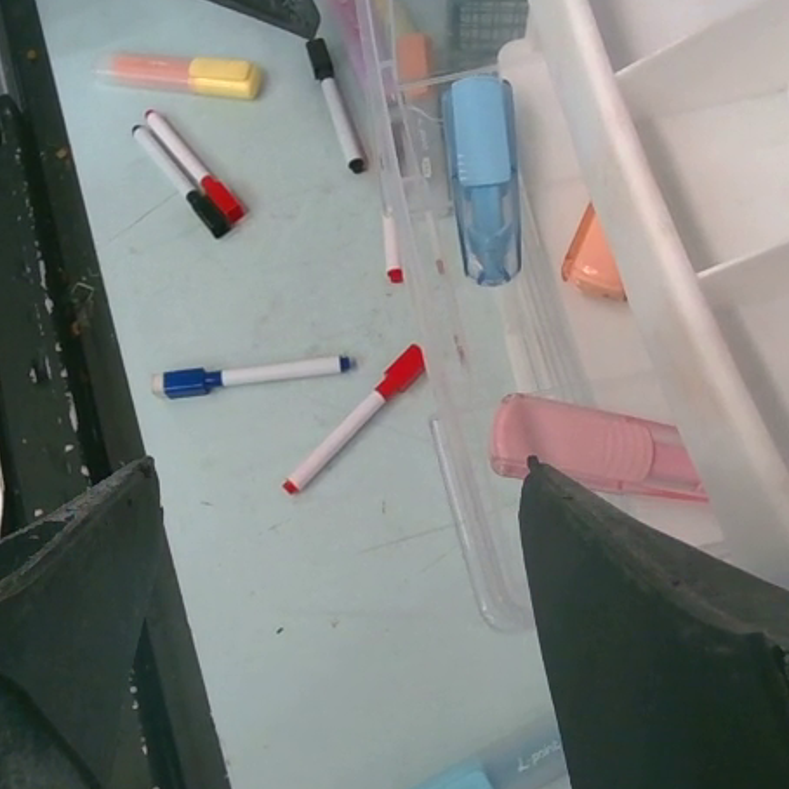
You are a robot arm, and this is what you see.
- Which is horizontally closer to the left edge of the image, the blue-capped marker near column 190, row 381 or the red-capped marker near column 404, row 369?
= the blue-capped marker
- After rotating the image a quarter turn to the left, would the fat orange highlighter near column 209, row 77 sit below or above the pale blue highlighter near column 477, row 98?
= below
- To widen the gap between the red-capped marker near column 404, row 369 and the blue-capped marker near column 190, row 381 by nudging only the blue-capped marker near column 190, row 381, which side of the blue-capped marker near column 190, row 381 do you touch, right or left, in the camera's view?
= right
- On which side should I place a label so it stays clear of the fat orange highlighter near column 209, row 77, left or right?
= right
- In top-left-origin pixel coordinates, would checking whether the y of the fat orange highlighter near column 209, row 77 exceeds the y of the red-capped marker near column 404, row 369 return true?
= no
